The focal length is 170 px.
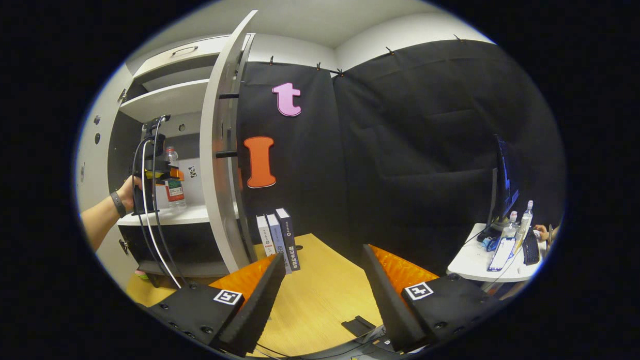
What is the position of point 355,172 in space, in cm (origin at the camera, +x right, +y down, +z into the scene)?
(23.6, -5.7, 107.5)

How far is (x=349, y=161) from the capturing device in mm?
1093

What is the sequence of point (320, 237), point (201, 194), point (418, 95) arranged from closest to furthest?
point (201, 194) < point (418, 95) < point (320, 237)

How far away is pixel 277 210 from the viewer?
67.0 cm

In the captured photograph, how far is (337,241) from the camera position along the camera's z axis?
110.2cm

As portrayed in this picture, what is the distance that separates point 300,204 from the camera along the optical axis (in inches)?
38.84

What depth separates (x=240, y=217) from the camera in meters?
0.388

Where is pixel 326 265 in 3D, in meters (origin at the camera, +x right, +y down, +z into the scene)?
(0.032, 0.426, 0.639)

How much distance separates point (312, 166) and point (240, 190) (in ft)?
2.134

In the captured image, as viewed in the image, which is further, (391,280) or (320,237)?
(320,237)

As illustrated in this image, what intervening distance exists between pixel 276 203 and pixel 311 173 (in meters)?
0.298

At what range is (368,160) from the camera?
3.318ft

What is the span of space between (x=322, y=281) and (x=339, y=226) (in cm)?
60.5

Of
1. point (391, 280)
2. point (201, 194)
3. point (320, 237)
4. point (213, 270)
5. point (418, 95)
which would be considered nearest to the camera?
point (391, 280)

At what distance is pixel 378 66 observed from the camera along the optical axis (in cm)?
83.4

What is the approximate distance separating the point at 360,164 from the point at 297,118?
0.525 meters

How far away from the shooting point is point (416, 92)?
70.7cm

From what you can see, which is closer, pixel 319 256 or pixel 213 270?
pixel 213 270

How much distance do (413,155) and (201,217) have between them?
1.010m

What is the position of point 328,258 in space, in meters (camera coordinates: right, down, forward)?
(0.042, 0.420, 0.699)

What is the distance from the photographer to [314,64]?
1.096m

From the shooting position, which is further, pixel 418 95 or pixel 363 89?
pixel 363 89

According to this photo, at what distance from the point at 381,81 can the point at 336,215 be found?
1089 mm
